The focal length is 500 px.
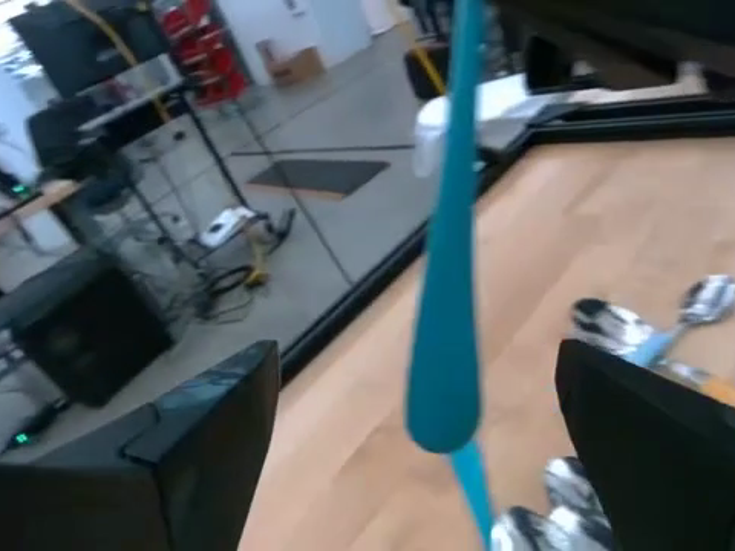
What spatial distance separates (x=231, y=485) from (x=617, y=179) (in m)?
0.539

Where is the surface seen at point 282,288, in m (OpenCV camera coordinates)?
(-0.427, 0.066, 2.491)

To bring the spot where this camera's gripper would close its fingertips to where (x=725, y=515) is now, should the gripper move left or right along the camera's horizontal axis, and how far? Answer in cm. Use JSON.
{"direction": "right", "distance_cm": 3.5}

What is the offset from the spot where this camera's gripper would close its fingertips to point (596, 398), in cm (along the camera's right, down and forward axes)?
(3.1, 0.2, -1.9)

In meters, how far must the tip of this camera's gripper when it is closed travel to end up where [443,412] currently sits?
0.015

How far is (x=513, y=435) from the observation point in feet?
1.049

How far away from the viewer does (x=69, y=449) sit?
0.061 metres

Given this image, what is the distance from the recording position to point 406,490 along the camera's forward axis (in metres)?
0.317

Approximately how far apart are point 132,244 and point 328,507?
356.0 centimetres

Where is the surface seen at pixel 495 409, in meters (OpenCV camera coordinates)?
(0.088, 0.093, 0.342)

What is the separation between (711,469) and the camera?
0.208 ft

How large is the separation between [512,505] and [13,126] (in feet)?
16.443

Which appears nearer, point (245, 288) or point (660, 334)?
point (660, 334)

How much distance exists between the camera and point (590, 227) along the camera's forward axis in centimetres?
46.8

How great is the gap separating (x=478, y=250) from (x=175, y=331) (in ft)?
7.687

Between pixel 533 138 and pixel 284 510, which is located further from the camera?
pixel 533 138

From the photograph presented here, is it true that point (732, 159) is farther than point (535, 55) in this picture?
Yes

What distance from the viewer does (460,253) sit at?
0.111 m

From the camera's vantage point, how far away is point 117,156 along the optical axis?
2813 millimetres

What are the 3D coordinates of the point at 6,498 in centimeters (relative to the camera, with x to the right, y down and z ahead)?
(-2.8, 1.7, 3.8)

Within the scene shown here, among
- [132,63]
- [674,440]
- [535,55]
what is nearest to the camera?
[674,440]

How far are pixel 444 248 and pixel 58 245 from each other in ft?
9.778

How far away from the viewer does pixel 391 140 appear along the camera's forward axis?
3.660 metres

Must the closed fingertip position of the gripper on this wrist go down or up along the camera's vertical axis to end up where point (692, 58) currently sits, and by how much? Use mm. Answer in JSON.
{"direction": "up", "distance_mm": 71}

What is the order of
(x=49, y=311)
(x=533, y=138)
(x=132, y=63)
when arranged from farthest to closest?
(x=132, y=63)
(x=49, y=311)
(x=533, y=138)

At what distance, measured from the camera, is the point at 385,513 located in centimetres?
31.0

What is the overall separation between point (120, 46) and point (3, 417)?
189.6 centimetres
